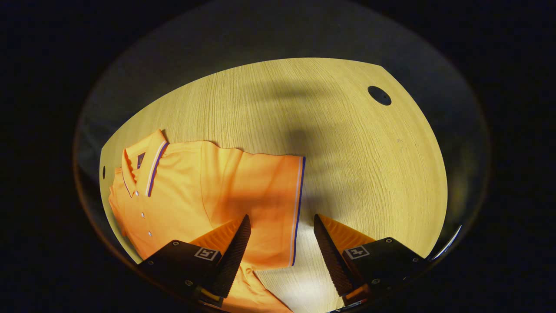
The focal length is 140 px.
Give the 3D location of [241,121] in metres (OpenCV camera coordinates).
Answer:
(-0.050, -0.059, 0.179)

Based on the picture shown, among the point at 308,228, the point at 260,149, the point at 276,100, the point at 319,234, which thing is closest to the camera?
the point at 319,234

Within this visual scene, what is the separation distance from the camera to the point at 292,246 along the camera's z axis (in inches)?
5.14

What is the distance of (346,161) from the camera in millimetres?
158

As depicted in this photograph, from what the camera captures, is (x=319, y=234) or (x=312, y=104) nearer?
(x=319, y=234)

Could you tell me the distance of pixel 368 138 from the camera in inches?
6.62

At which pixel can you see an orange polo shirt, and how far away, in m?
[191,191], 0.151 m

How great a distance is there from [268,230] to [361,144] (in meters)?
0.169

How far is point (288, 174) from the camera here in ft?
0.509

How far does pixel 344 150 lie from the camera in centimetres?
16.3

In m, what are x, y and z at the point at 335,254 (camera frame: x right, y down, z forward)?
(0.038, 0.071, 0.068)

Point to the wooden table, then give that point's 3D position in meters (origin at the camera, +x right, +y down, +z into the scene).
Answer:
[347, 165], at (0.085, 0.007, 0.157)

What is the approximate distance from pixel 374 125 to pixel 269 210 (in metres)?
0.204

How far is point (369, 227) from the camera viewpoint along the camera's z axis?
0.427 ft

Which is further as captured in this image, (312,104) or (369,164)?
(312,104)

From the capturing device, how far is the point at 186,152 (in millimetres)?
168

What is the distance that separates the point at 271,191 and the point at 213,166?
0.081 metres

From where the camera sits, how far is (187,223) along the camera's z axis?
0.135m

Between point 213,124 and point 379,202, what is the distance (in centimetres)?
25.9
